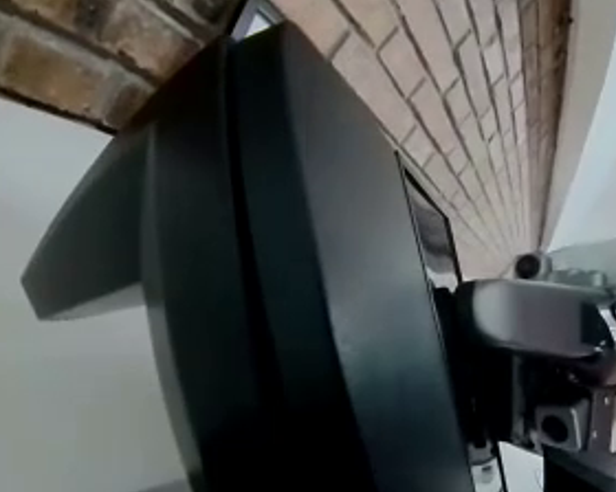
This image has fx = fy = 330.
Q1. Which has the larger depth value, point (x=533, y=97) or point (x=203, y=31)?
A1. point (x=533, y=97)

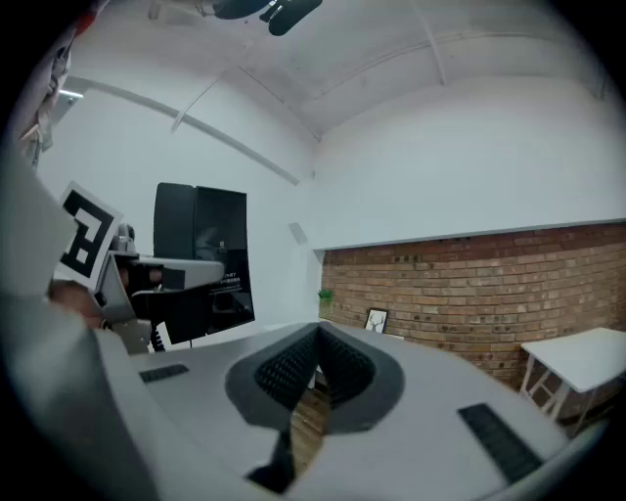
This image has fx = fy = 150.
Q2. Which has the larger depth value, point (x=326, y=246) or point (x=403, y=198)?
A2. point (x=326, y=246)

